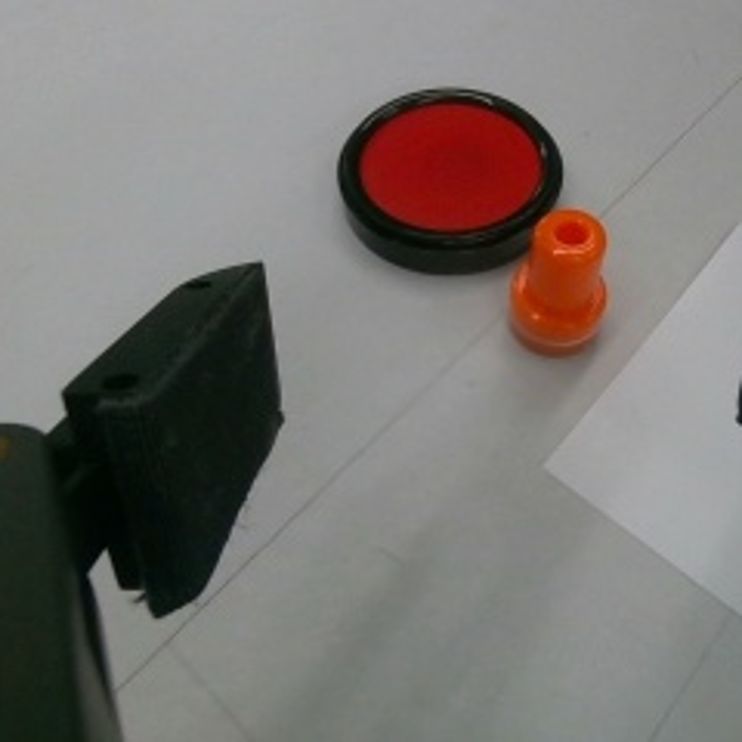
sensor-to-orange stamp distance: 16.4 cm
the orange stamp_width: 2.4 cm
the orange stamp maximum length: 3.9 cm
